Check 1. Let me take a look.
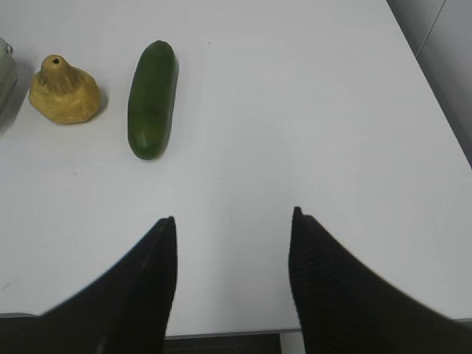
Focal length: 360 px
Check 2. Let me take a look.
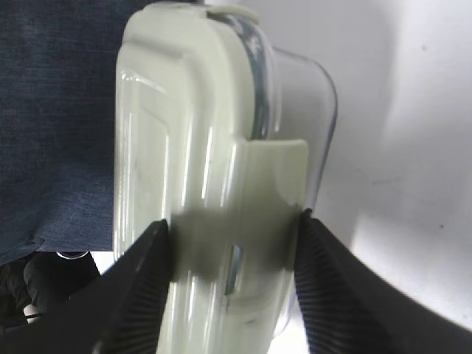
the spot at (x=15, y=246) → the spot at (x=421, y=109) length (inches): 10.1
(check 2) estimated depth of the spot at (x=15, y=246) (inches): 9.7
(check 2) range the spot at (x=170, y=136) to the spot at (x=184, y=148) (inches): 0.4
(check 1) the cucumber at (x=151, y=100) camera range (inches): 16.1
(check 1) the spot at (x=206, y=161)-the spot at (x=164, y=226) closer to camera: spot at (x=164, y=226)
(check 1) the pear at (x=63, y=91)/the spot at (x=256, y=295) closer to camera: spot at (x=256, y=295)
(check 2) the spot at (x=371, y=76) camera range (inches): 5.0
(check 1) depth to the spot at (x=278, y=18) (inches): 22.1
